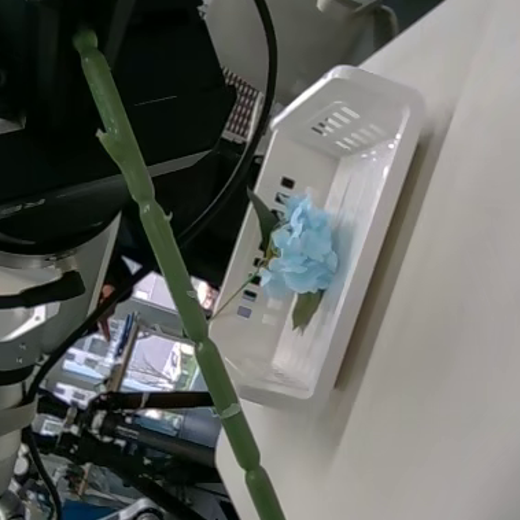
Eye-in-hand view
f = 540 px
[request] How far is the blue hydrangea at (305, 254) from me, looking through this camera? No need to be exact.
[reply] approximately 0.65 meters
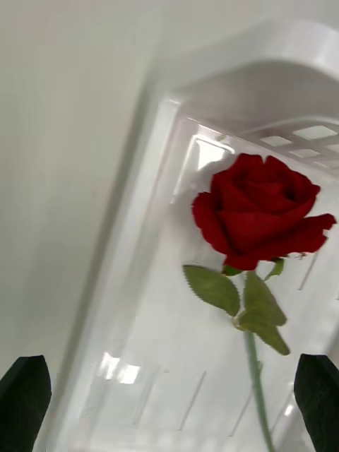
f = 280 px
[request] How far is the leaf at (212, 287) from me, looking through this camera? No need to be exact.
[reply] approximately 0.23 meters
